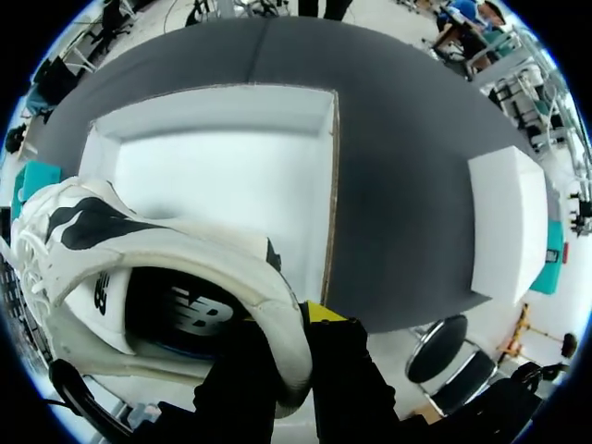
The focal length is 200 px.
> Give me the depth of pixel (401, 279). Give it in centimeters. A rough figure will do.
29 cm
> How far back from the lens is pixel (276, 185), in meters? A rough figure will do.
0.26 m
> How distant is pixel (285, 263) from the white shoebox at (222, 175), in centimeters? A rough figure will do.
15 cm
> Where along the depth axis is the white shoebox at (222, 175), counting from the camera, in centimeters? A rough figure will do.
26 cm
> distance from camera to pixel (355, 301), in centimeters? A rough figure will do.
28 cm
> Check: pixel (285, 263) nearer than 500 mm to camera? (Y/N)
Y
